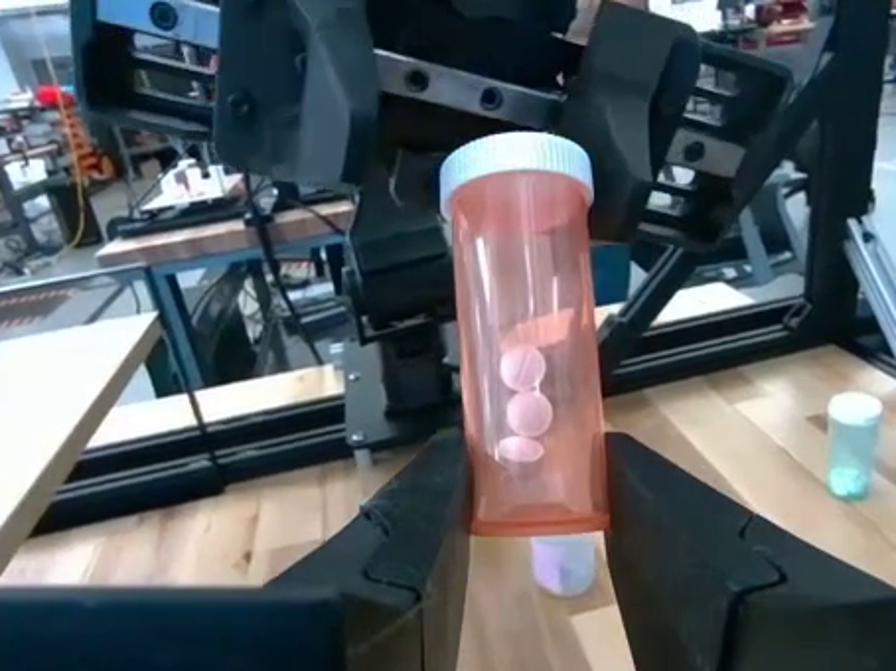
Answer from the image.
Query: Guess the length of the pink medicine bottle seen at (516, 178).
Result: 6.6 centimetres
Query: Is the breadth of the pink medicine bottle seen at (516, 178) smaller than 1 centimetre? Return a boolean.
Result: False
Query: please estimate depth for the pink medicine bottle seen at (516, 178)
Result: 10.8 centimetres
